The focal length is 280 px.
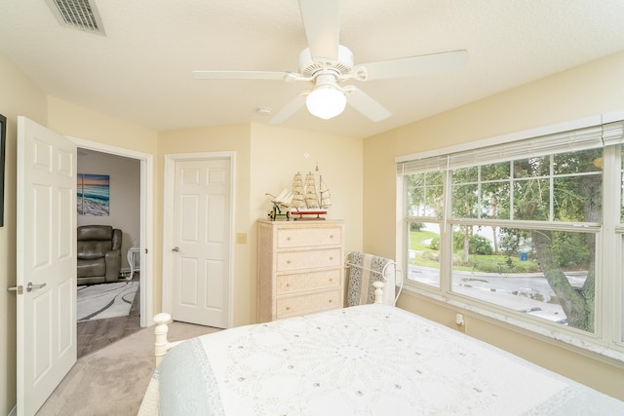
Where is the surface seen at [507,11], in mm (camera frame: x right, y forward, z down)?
(893, 1256, -899)

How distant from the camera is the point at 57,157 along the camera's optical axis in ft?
6.85

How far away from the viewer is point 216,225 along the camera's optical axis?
10.5ft

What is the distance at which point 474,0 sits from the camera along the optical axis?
1195 millimetres

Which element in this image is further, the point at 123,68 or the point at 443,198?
the point at 443,198

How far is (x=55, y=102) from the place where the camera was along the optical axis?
7.62 ft

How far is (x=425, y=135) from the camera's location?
270 cm

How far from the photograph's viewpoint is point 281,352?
1.27 metres

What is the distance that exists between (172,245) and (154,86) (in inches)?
75.9

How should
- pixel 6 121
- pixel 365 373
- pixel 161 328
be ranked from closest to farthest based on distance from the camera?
pixel 365 373 → pixel 161 328 → pixel 6 121

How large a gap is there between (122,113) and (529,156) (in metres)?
3.50

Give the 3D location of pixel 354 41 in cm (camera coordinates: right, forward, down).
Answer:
(23, 147, -89)

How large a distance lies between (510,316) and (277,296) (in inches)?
73.7

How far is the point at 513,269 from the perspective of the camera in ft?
7.13

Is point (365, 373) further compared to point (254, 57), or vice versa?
point (254, 57)

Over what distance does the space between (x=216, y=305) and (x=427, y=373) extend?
2620 millimetres

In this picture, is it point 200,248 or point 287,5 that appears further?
point 200,248

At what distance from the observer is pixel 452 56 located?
3.39 ft

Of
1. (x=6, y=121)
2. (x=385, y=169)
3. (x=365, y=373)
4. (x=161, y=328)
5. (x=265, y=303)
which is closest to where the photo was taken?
(x=365, y=373)

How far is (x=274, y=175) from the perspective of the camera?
3053mm

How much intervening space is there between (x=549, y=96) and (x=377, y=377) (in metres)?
2.09

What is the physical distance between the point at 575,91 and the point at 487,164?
2.25 feet

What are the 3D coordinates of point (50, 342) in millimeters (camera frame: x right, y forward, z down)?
(-1908, 2004, 980)
